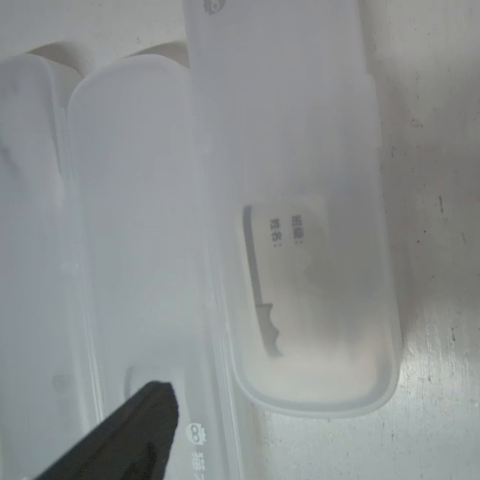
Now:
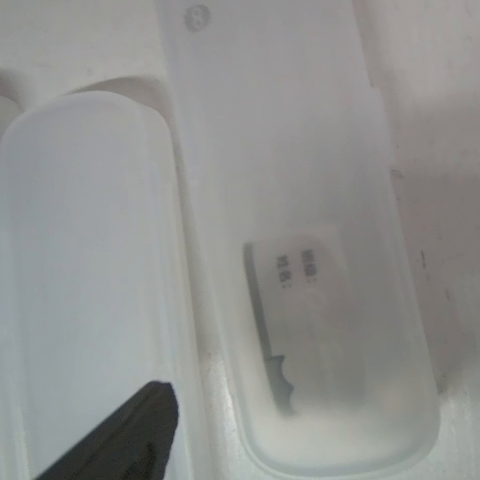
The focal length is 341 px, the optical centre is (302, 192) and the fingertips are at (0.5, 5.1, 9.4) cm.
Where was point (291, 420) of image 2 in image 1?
[277, 359]
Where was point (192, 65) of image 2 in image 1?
[208, 45]
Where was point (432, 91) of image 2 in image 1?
[452, 41]
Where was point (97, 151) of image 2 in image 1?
[146, 110]
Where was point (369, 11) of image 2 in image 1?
out of view
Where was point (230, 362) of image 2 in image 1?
[231, 305]
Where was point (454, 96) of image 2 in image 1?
[474, 44]
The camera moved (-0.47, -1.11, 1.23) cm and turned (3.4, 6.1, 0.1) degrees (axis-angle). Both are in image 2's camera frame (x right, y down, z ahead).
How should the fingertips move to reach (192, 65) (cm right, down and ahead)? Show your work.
Same point in image 1: (208, 45)
Lens distortion: small, but non-square pixels can throw off triangulation
Depth ≈ 14.0 cm
Right of the camera ≈ -4.6 cm
Down from the camera ≈ -4.9 cm
Offset = (right, down, depth) - fingertips = (-4.6, -4.9, 14.0) - (0.5, 5.1, 9.4) = (-5.1, -10.0, 4.6) cm
Would the fingertips close on that exact spot? no
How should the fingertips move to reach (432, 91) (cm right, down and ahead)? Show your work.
Same point in image 1: (452, 41)
Lens distortion: small
Without the rotation = (452, 41) rotated by (-3.4, -6.1, -0.1) degrees = (407, 70)
Shift in x = 407 - 432 = -25 px
Pixels from centre = 407 - 302 = 105 px
Depth = (focal length * move right - pixels from centre * move ahead) / shift = (341 * (-0.47) - 105 * 1.23) / (-25) = (-160.27 - 129.15) / (-25) = -289.42 / (-25) = 11.6 cm
Right of the camera ≈ 4.4 cm
Down from the camera ≈ -3.2 cm
Offset = (right, down, depth) - fingertips = (4.4, -3.2, 11.6) - (0.5, 5.1, 9.4) = (3.9, -8.3, 2.2) cm
Would the fingertips close on that exact spot? no
